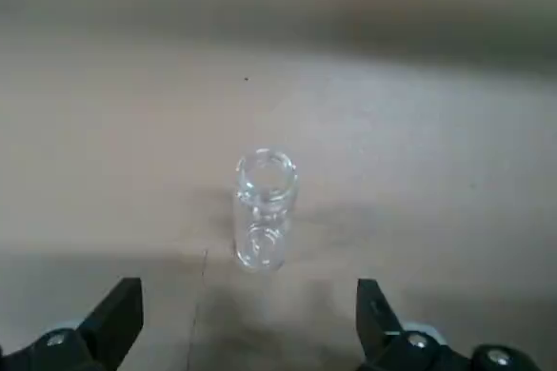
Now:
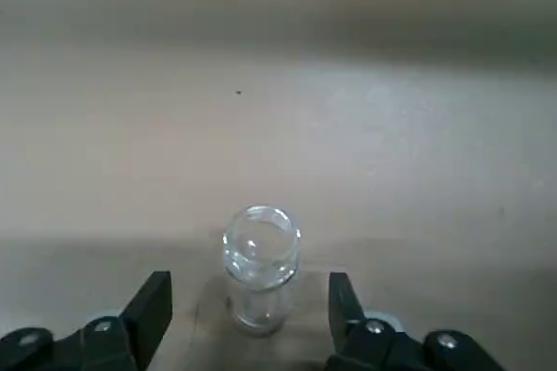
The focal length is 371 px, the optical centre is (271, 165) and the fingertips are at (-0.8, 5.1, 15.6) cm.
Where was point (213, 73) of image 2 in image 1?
[222, 63]
